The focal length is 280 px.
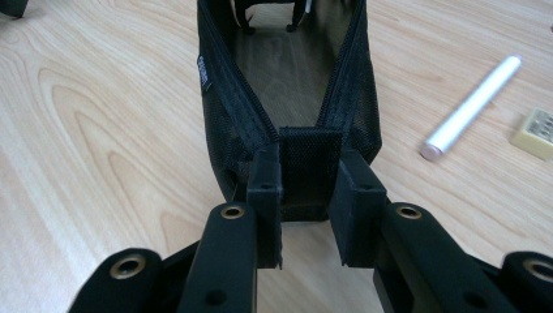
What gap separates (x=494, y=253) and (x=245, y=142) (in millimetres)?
144

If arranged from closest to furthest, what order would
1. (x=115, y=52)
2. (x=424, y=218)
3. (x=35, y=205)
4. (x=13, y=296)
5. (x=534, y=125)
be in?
1. (x=424, y=218)
2. (x=13, y=296)
3. (x=35, y=205)
4. (x=534, y=125)
5. (x=115, y=52)

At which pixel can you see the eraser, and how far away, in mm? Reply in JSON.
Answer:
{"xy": [535, 133], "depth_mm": 179}

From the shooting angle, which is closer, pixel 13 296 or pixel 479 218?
pixel 13 296

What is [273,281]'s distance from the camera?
0.134 metres

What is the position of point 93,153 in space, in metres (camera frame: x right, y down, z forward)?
(-0.114, -0.002, 0.176)

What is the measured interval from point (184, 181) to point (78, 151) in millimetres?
74

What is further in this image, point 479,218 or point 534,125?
point 534,125

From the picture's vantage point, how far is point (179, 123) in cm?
19.4

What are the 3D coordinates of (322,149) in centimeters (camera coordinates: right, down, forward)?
(1.4, -0.2, 8.5)

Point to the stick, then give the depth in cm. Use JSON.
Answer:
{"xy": [471, 108], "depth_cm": 19.4}

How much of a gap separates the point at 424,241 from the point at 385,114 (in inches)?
6.22

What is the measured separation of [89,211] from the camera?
15.3 cm

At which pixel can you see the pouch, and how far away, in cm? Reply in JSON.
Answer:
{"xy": [287, 98], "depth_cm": 20.9}

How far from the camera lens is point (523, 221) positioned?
0.156m

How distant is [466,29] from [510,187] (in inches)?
7.34

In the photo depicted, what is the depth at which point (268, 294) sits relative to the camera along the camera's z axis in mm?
131

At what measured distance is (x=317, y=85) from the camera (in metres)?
0.217

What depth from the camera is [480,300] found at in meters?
0.047

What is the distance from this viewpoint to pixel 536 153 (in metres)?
0.182
